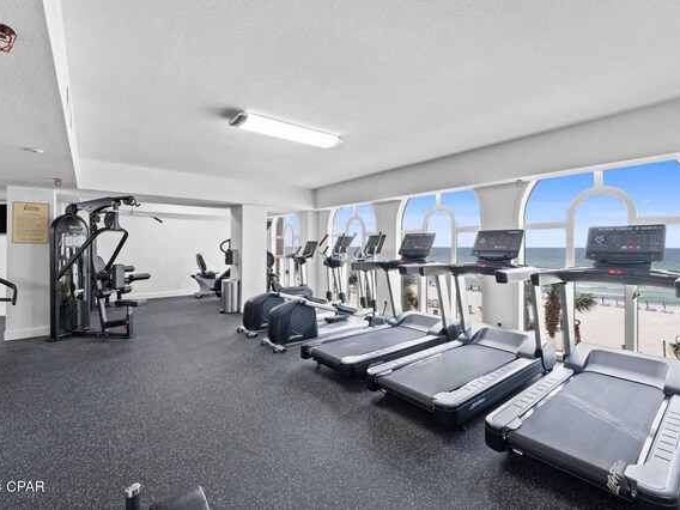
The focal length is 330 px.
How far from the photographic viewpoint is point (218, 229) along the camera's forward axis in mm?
9961

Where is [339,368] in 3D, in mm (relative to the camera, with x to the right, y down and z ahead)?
(-5, 1157, 3375)

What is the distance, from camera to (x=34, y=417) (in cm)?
264

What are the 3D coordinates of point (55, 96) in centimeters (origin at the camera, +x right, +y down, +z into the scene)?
(-180, -100, 208)

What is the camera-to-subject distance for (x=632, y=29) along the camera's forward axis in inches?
79.9

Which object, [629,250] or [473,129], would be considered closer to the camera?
[629,250]

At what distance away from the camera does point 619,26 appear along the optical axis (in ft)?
6.59

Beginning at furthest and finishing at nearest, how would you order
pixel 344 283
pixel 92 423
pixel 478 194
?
pixel 344 283, pixel 478 194, pixel 92 423

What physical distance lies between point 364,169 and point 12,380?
5260 mm

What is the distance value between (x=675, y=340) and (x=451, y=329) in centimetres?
246

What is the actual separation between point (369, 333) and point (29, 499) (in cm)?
338

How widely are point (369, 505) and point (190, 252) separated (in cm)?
893

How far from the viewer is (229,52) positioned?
226 cm

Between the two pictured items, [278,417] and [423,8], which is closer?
[423,8]

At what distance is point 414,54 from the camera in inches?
90.7

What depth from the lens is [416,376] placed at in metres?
2.99

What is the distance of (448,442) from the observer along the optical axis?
236 cm

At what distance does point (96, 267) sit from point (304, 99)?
481 centimetres

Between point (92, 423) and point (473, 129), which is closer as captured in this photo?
point (92, 423)

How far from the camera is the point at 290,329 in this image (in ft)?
14.7

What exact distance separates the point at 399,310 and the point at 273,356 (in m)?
2.46

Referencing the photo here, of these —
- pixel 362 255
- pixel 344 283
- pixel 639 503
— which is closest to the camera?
pixel 639 503

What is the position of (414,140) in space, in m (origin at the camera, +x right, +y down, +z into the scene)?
(0.95, -1.45, 4.20)
